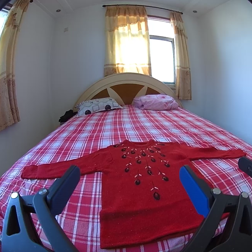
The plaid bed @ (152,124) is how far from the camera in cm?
roughly 97 cm

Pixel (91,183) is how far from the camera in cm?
roughly 38 cm

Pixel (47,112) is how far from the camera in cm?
roughly 179 cm

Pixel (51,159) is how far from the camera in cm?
roughly 50 cm

